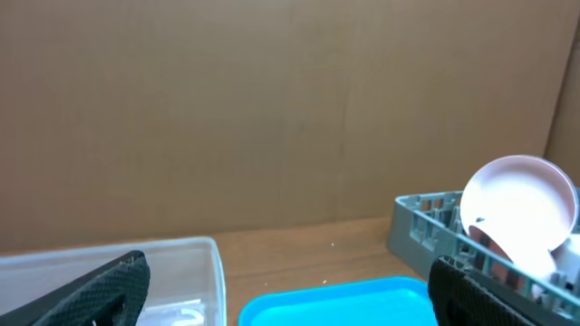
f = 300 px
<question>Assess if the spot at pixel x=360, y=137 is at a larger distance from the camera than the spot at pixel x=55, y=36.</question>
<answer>yes</answer>
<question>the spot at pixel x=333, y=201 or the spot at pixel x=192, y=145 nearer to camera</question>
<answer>spot at pixel x=192, y=145</answer>
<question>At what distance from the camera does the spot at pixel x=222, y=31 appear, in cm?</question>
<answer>54.7</answer>
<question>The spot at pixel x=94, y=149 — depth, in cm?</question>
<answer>54.5</answer>
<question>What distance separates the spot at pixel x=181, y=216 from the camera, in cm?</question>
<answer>61.9</answer>
